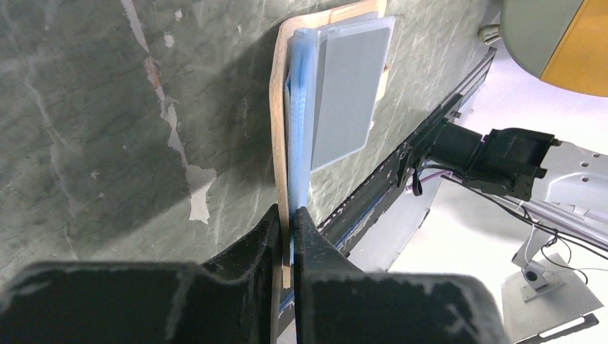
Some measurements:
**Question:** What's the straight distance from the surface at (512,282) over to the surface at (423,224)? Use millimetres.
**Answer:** Somewhere around 301 mm.

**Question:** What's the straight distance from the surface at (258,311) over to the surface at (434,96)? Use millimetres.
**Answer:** Somewhere around 408 mm.

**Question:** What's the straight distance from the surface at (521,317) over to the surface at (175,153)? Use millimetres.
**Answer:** Somewhere around 859 mm.

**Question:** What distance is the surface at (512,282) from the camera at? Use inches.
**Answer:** About 35.2 in from the camera.

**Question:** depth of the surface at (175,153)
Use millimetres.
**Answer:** It's about 127 mm away.

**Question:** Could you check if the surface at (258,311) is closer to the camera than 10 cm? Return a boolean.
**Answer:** True

